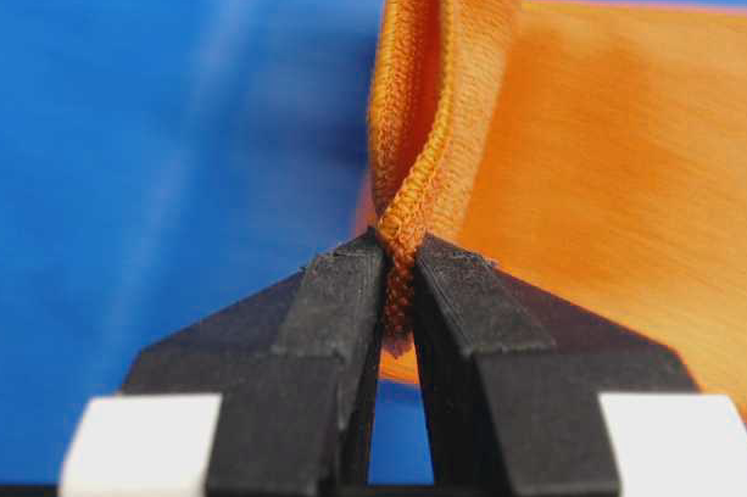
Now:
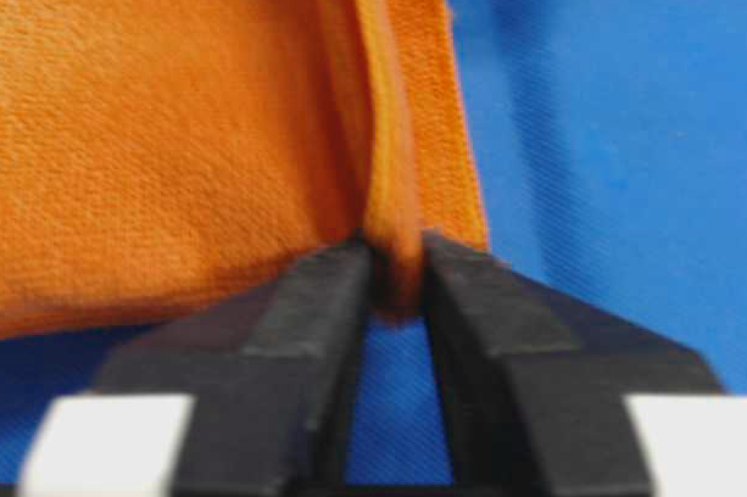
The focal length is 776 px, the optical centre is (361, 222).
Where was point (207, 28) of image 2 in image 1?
out of view
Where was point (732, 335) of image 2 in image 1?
out of view
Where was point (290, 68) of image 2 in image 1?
out of view
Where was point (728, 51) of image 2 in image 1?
out of view
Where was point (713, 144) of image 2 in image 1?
out of view
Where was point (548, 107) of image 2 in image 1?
out of view
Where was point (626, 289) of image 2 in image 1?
out of view
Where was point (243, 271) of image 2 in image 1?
out of view
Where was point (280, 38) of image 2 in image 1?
out of view
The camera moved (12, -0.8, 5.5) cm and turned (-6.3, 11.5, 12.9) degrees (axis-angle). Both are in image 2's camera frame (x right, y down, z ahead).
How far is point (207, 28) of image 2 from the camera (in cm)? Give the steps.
In image 1: out of view, so can't triangulate
Estimated depth: about 18.1 cm
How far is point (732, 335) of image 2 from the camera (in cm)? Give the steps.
In image 1: out of view, so can't triangulate
Estimated depth: about 19.1 cm
